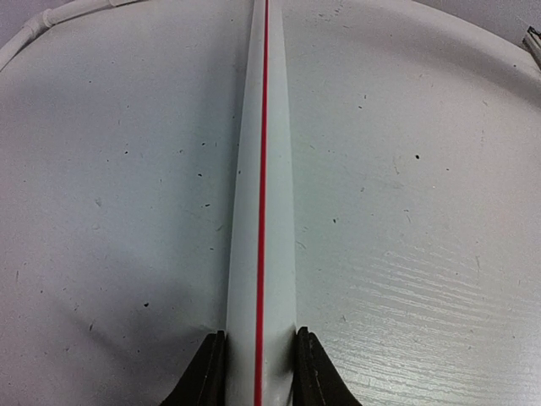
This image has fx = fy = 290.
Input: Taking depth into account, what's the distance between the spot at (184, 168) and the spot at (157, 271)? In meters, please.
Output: About 0.05m.
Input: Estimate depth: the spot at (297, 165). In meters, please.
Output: About 0.14m.
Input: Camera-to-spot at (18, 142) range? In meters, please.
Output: About 0.16m.
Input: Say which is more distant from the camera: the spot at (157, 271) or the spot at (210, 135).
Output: The spot at (210, 135).
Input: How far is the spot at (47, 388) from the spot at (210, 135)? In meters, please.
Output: About 0.15m.
